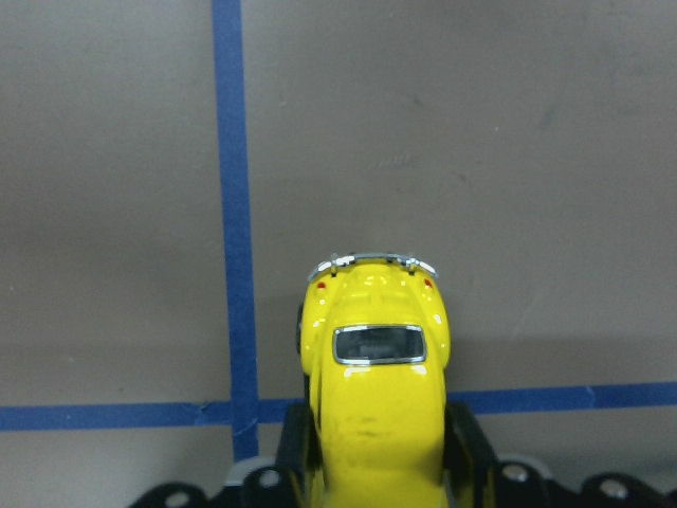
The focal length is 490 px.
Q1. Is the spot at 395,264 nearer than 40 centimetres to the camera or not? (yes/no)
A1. Yes.

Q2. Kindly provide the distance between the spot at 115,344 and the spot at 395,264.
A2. 11.1 centimetres or so.

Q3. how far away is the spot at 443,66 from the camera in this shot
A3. The camera is 17.7 centimetres from the spot at 443,66.

